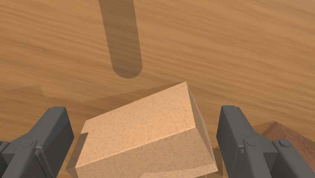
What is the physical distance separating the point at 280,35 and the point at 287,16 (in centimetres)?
1.2

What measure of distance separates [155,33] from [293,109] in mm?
125

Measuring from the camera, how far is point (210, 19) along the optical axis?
13.9 cm

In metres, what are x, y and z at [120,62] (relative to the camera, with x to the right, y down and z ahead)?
(-0.026, -0.019, 0.155)

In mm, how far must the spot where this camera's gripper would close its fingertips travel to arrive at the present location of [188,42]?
60

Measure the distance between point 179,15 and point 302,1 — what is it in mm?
74

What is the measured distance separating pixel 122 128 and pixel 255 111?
106 millimetres

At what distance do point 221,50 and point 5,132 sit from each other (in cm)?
18.9

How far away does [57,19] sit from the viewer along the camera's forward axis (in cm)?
14.0

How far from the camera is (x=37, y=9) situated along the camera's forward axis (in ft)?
0.448

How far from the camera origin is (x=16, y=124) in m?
0.186

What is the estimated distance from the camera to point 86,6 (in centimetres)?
13.6

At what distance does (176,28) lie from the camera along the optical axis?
0.143m

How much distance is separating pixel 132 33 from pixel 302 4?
0.105m

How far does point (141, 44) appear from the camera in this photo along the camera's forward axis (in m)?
0.148

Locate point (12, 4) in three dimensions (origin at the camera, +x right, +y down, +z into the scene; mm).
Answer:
(-88, -51, 135)

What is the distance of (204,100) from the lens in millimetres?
172

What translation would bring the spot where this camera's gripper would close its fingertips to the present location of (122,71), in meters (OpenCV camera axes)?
(-0.017, -0.033, 0.023)

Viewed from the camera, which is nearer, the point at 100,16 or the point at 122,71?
the point at 100,16

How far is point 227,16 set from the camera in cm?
13.8

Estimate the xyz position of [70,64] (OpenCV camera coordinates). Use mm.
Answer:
(-61, -18, 156)

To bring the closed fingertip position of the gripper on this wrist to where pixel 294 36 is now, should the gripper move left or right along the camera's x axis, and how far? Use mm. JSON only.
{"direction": "right", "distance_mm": 98}
